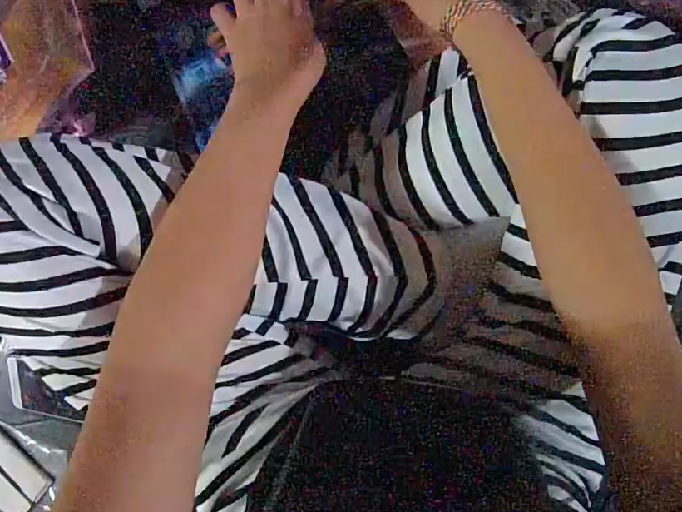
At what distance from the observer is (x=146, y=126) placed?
46.4 centimetres

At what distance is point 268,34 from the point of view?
1.220 feet

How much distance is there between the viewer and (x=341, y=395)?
37.2 cm

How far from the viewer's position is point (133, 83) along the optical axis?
0.455 m

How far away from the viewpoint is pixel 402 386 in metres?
0.373

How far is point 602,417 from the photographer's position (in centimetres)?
25.6

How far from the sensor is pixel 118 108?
1.474 ft

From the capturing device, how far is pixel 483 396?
0.361 metres

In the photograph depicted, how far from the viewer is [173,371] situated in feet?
0.913
